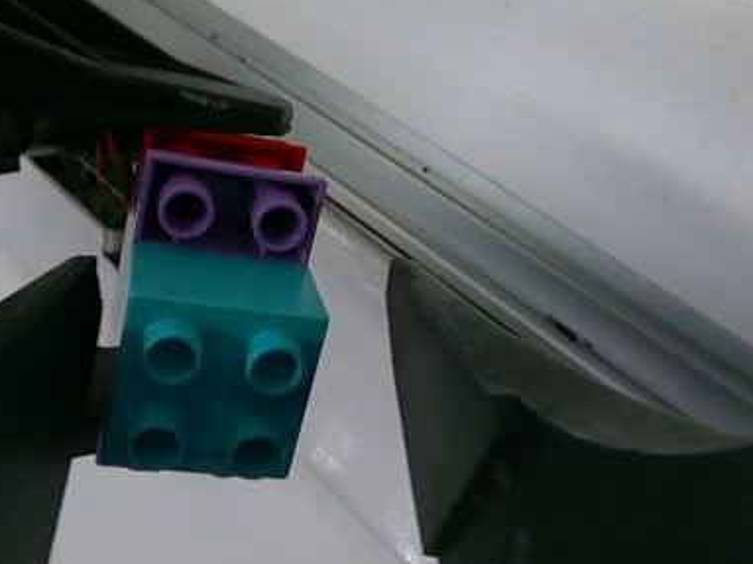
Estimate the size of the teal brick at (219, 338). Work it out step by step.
Real size: about 3.5 cm
Edge pixels: (202, 469), (231, 255)
Apparent size = sqrt((231 - 202)^2 + (469 - 255)^2) = 216 px
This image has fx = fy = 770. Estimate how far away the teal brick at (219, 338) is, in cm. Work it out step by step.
Depth = focal length * real size / apparent size = 770 * 3.5 / 216 = 12.5 cm
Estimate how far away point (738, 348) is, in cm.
30.6
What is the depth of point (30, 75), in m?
0.133
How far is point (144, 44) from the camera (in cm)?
16.9
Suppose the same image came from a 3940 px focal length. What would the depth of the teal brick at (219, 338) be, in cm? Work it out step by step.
Depth = focal length * real size / apparent size = 3940 * 3.5 / 216 = 63.8 cm
